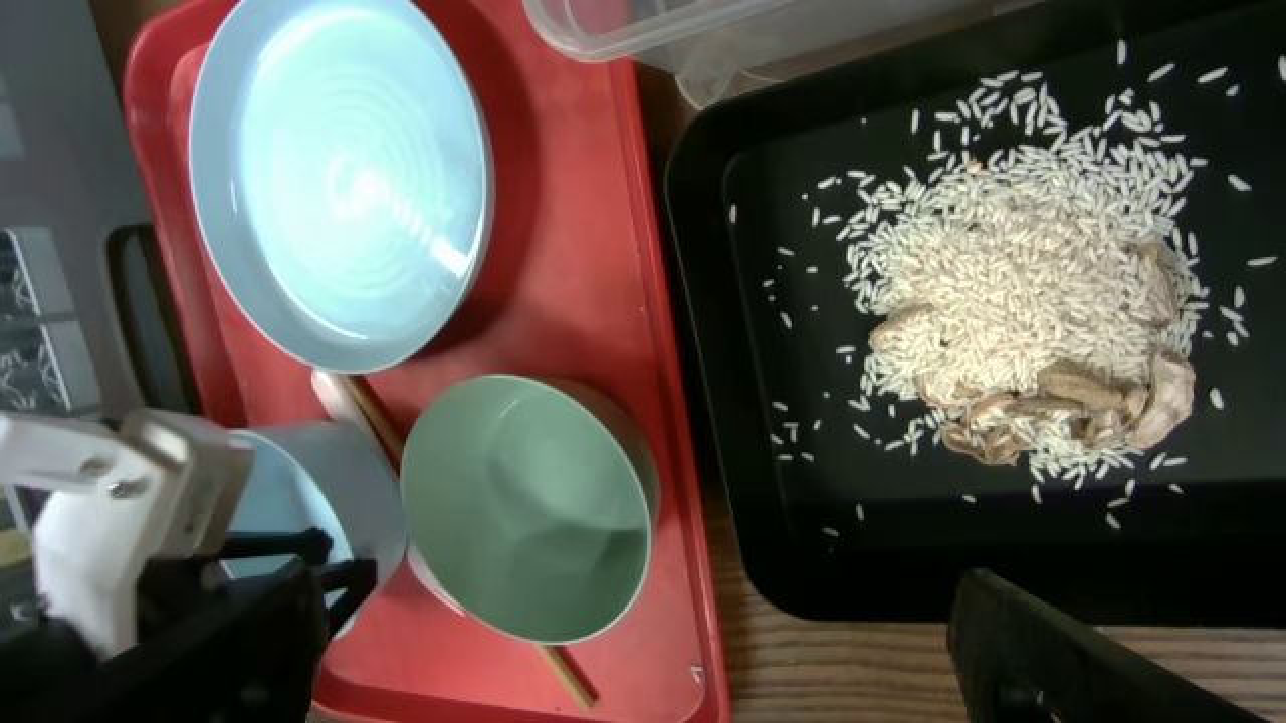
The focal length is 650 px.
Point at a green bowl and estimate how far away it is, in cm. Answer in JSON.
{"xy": [529, 468], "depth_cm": 31.6}
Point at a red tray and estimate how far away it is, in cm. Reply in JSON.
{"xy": [565, 314], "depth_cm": 29.6}
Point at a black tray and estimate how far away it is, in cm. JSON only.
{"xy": [1180, 571], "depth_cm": 21.5}
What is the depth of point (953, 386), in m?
0.234
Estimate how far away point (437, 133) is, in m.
0.296
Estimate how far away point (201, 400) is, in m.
0.386
